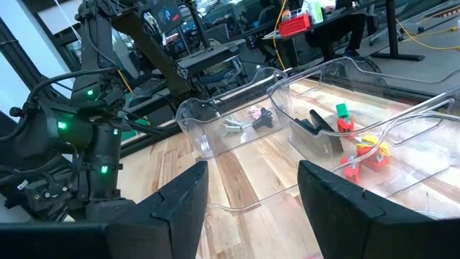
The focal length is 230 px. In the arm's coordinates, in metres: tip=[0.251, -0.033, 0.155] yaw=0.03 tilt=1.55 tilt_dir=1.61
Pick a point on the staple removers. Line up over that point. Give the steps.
Staple removers: at (265, 118)
Going straight down, the gripper lands: below the image
Gap right in the image ≈ 0.011 m
Gap up in the image ≈ 0.378 m
Image right, in the arm's axes = (cos(yaw), sin(yaw)) = (cos(0.03), sin(0.03)) = (1.000, 0.030)
Image up, in the arm's axes = (-sin(yaw), cos(yaw)) = (-0.030, 1.000)
Move = gap right × image right + gap up × image up = 0.011 × (1.000, 0.030) + 0.378 × (-0.030, 1.000) = (0.000, 0.378) m
Target = tip + move = (0.251, -0.033) + (0.000, 0.378) = (0.251, 0.345) m
Length of the move = √(0.000² + 0.378²) = 0.378 m
Lined up before moving (within 0.02 m)? 0.378 ≥ 0.02, so no
